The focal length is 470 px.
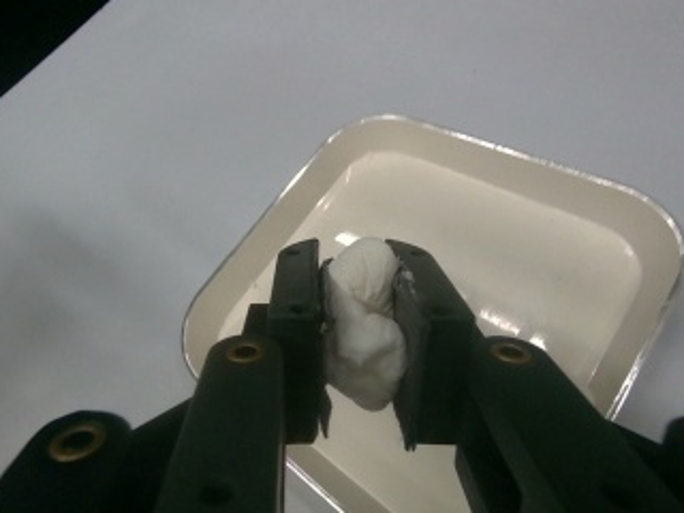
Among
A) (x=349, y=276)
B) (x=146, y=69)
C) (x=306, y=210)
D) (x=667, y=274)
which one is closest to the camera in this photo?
(x=349, y=276)

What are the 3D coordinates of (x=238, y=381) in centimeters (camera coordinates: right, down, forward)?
(-1.5, 1.8, 6.5)

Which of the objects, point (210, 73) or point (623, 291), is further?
point (210, 73)

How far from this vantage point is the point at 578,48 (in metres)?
0.244

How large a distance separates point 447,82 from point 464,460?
22.3cm

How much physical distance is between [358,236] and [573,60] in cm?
14.2

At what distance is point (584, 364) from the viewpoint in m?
0.166

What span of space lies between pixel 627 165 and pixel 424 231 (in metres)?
0.088

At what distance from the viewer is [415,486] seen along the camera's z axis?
0.523ft

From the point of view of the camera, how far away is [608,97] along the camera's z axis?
0.225 metres

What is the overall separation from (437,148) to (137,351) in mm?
170

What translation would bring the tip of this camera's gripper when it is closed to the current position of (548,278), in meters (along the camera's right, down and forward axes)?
(0.080, 0.002, 0.073)

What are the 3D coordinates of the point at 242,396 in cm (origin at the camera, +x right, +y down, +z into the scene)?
(-1.3, 1.9, 6.2)

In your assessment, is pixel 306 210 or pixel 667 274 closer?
pixel 667 274

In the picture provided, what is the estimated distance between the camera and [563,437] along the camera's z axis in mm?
57

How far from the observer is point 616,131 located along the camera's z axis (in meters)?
0.214

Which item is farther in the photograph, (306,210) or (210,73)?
(210,73)

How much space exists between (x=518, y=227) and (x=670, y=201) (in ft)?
0.186

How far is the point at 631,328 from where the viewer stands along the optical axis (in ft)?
0.530

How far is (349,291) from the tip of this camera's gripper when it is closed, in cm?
1.9

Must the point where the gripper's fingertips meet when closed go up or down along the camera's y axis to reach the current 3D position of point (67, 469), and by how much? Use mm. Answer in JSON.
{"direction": "down", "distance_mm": 18}

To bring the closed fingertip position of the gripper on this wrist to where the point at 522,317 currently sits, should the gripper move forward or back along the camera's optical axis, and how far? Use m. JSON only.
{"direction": "forward", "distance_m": 0.068}

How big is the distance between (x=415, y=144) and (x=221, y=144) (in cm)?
11.9

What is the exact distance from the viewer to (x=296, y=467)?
6.62 inches

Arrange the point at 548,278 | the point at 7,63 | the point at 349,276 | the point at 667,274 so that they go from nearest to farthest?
the point at 349,276
the point at 667,274
the point at 548,278
the point at 7,63

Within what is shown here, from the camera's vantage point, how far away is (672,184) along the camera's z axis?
0.196 meters

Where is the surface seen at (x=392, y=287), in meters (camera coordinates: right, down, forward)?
(0.010, 0.006, 0.095)
